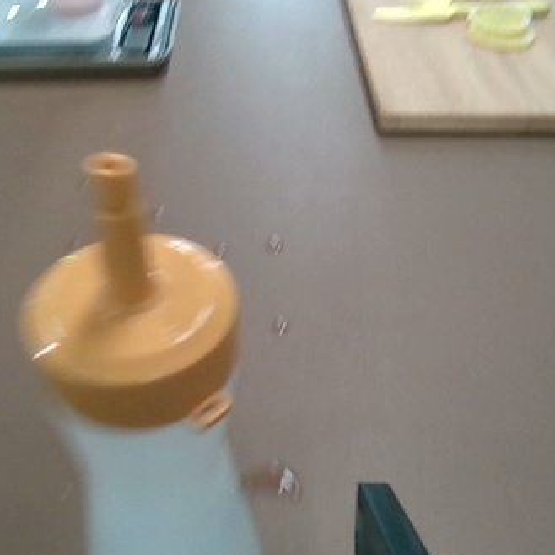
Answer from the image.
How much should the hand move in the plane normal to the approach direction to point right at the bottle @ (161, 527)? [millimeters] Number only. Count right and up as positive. -4, -22
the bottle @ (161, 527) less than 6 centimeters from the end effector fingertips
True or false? True
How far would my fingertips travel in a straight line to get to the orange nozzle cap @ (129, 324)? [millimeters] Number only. 46
